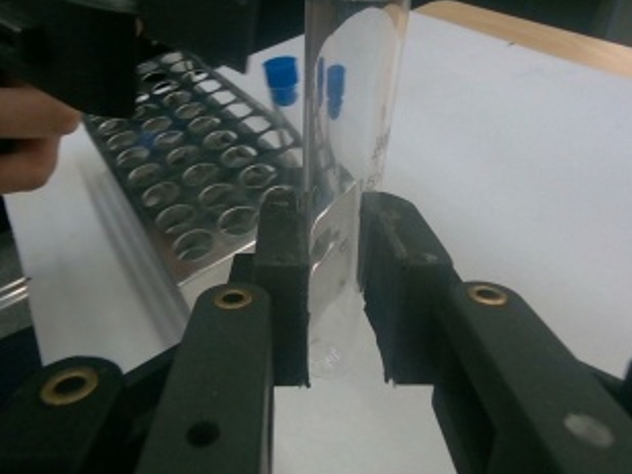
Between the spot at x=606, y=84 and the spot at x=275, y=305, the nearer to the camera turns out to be the spot at x=275, y=305.
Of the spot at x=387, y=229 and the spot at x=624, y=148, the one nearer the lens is the spot at x=387, y=229.
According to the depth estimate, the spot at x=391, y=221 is 9 centimeters from the camera.
